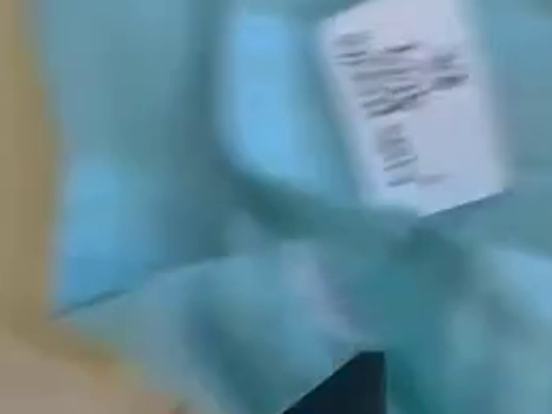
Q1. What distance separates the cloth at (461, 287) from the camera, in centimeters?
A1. 15.3

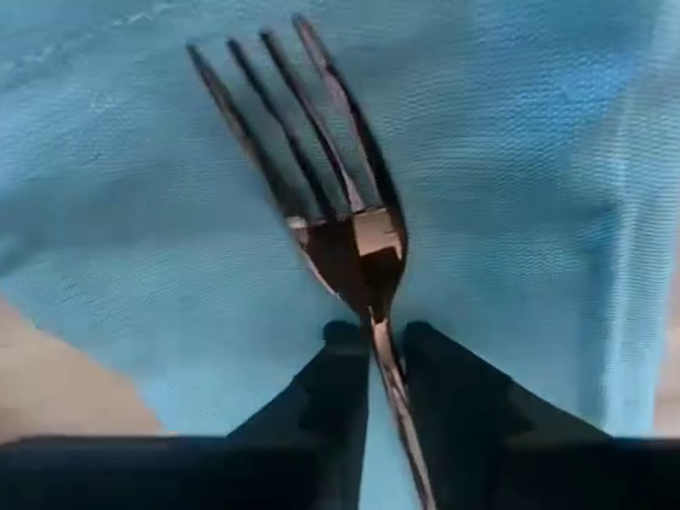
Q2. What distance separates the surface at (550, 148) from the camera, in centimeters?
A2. 8.1

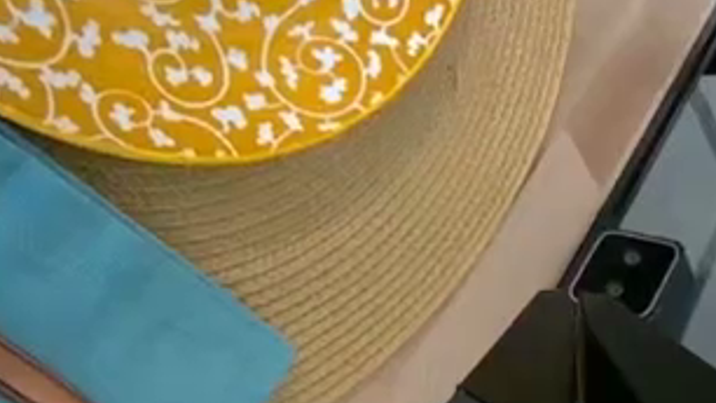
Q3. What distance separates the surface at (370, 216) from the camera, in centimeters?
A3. 28.3

